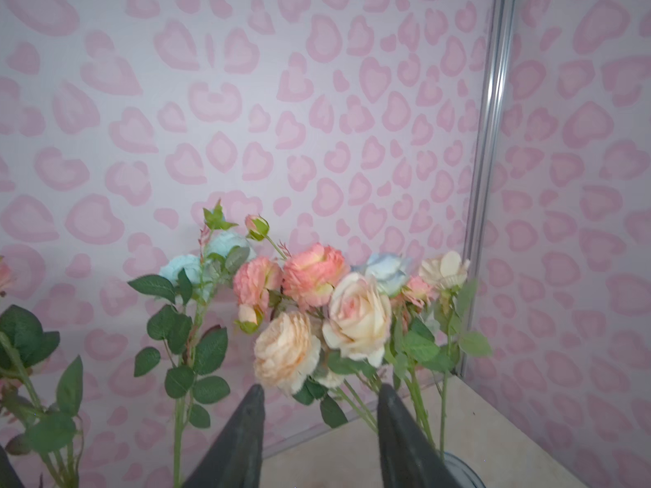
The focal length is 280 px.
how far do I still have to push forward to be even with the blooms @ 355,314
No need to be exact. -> Something like 14 centimeters.
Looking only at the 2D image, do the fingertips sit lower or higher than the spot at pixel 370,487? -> The fingertips are higher in the 2D image.
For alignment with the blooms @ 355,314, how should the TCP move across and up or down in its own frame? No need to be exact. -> It's 4 centimeters right and 8 centimeters down.
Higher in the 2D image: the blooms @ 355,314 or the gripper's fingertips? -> In the 2D image, the blooms @ 355,314 appears higher than the gripper's fingertips.
